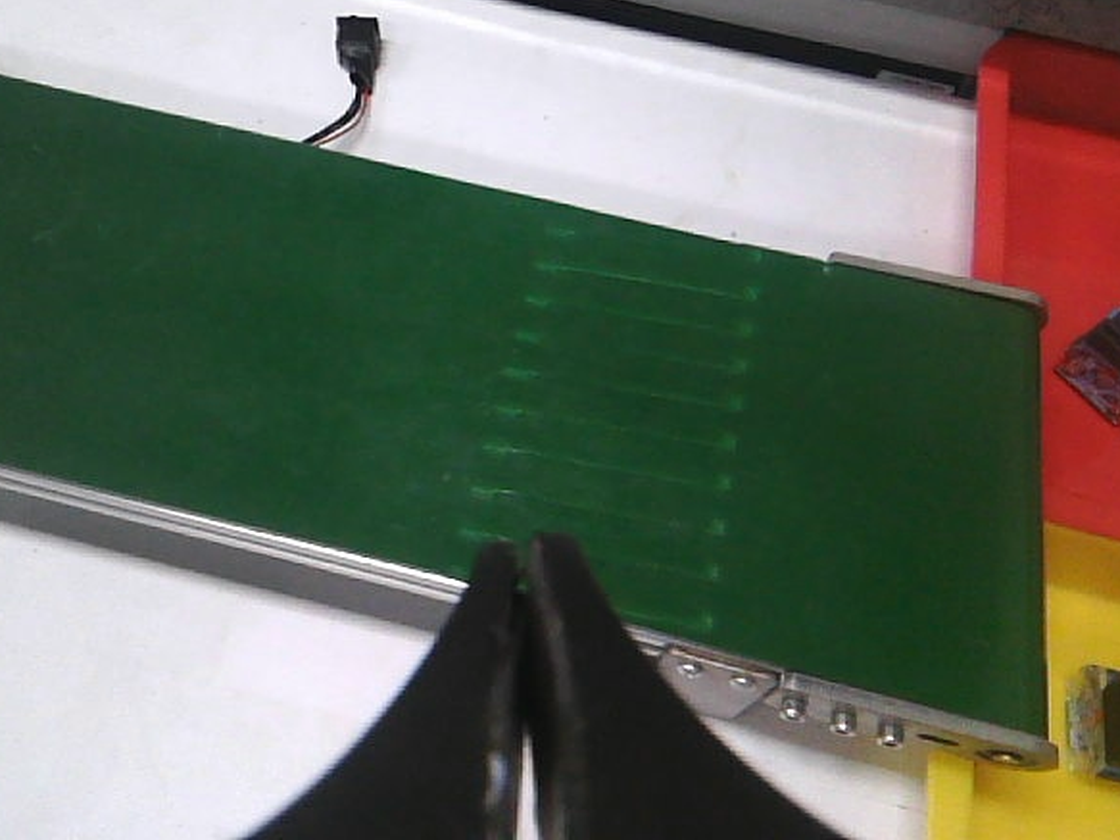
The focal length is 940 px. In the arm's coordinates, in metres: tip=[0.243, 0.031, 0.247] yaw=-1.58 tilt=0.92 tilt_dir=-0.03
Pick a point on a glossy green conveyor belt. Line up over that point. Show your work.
Glossy green conveyor belt: pixel (329, 348)
Spot straight below the gripper: (529, 801)
Error right in the picture ≈ -0.066 m
Error up in the picture ≈ 0.138 m
Picture right, in the arm's axes = (cos(yaw), sin(yaw)) = (cos(-1.58), sin(-1.58)) = (-0.009, -1.000)
Picture up, in the arm's axes = (-sin(yaw), cos(yaw)) = (1.000, -0.009)
Move = error right × picture right + error up × picture up = -0.066 × (-0.009, -1.000) + 0.138 × (1.000, -0.009) = (0.139, 0.065) m
New position = tip + move = (0.243, 0.031) + (0.139, 0.065) = (0.382, 0.096) m
Length of the move = √(0.139² + 0.065²) = 0.153 m
Lined up before the move (within 0.02 m)? 0.153 ≥ 0.02, so no
